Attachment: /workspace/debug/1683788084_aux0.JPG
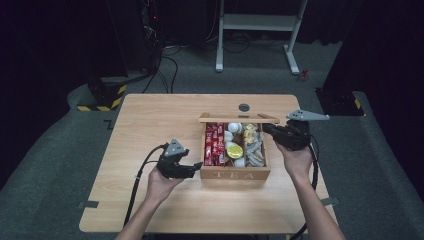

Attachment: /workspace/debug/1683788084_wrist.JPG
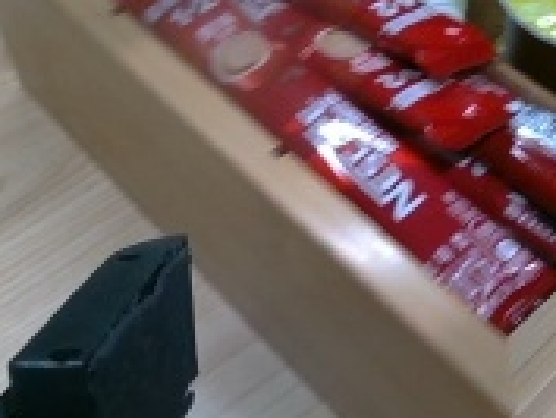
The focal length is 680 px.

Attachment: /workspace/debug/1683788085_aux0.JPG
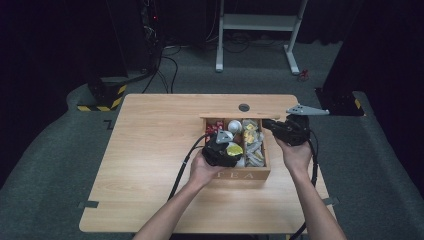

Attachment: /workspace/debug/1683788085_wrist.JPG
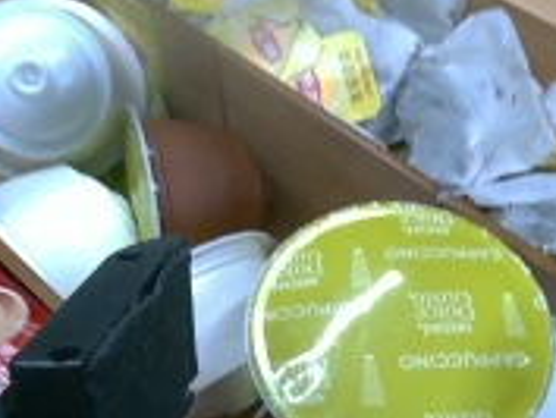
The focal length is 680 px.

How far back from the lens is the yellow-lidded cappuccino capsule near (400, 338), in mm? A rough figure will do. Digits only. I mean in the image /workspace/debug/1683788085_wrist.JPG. 113
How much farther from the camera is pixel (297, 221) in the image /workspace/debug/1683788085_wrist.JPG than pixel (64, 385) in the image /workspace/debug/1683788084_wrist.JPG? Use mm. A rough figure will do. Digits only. 124
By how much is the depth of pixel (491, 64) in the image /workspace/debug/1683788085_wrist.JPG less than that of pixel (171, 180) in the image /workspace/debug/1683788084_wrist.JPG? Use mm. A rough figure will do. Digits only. 29
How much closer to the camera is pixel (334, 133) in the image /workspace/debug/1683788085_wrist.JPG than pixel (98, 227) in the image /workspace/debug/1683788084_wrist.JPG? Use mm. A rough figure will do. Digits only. 85
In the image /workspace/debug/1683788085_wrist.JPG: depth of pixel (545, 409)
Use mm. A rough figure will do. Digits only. 131
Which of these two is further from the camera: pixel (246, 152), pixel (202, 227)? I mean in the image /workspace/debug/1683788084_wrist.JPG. pixel (202, 227)
